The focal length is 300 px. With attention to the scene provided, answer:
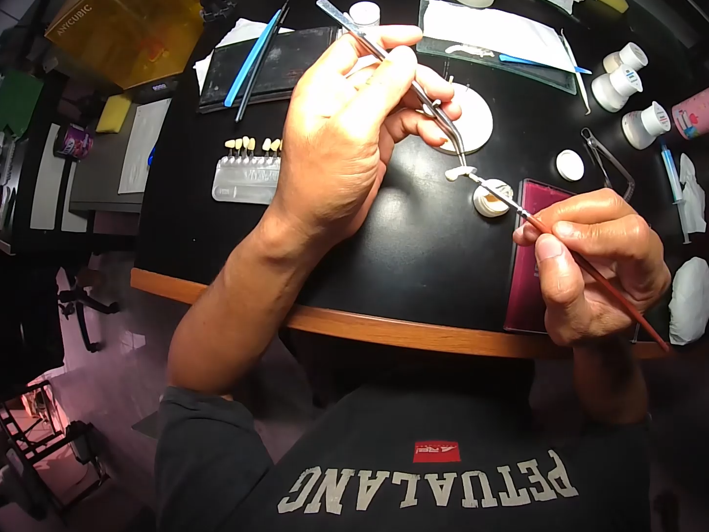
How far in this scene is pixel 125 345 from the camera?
1197 millimetres

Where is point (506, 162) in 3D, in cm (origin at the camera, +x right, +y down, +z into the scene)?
(14.8, -10.3, 25.6)

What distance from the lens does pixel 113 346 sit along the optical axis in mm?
1184

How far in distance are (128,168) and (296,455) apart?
64.0cm

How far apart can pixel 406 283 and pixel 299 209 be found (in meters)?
0.145

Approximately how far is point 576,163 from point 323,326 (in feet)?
1.015

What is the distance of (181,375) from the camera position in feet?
0.788

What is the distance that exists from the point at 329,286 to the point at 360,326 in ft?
0.151

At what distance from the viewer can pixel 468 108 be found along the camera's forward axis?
0.820 ft

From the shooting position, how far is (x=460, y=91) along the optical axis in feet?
0.819

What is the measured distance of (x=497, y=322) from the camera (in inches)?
10.19

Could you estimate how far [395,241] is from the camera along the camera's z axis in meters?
0.270

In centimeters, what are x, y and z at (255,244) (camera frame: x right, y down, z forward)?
(-6.0, -1.3, 17.5)

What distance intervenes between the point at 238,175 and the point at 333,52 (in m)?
0.168

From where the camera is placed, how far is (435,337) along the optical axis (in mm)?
263

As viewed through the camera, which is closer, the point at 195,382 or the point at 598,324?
the point at 598,324

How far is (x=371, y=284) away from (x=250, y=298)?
0.115 metres

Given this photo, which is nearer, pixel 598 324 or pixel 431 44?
pixel 598 324

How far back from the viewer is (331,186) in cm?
14.3

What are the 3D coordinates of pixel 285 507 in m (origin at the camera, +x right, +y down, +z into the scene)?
(-0.063, 0.203, 0.188)
